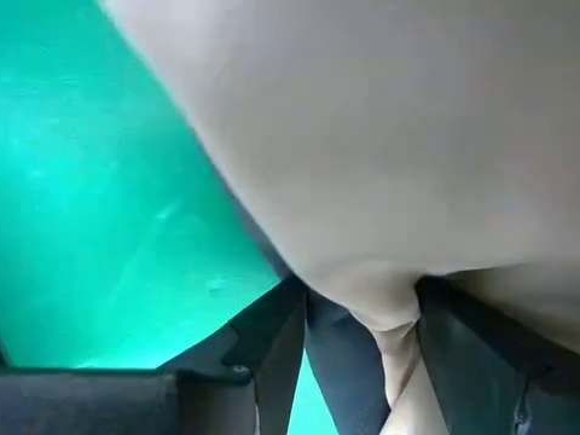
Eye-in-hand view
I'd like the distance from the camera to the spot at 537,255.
91mm
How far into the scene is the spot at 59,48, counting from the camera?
98mm
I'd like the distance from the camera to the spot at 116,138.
104mm
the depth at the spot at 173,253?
115mm
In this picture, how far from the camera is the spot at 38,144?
106mm
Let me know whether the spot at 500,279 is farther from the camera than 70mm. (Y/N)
Y
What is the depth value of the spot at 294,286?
93mm
